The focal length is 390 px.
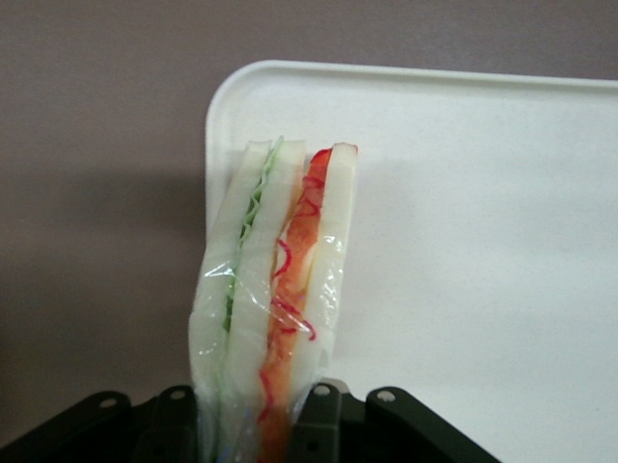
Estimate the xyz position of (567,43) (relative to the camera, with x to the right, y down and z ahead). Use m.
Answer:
(0.132, -0.096, 0.196)

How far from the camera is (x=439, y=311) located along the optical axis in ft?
0.747

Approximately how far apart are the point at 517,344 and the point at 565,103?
13.9 cm

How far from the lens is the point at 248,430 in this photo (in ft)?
0.346

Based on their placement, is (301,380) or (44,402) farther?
(44,402)

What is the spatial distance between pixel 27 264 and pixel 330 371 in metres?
0.195

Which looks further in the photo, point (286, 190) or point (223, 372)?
point (286, 190)

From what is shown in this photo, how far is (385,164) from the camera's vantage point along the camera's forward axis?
21.0cm

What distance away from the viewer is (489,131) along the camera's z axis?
0.205m

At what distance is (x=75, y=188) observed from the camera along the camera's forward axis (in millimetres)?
218

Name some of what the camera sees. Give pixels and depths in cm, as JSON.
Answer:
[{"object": "tray", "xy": [484, 243], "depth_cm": 21.8}, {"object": "wrapped sandwich", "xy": [277, 292], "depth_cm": 12.2}]

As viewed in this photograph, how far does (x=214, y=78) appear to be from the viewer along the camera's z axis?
0.670ft

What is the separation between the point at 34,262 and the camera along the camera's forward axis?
0.749 ft

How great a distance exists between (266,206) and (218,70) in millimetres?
102

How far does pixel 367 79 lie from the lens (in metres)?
0.201

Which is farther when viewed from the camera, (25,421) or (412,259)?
(25,421)

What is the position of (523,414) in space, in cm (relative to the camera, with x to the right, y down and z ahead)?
(13.7, 11.7, 24.2)

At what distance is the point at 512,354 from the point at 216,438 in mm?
197
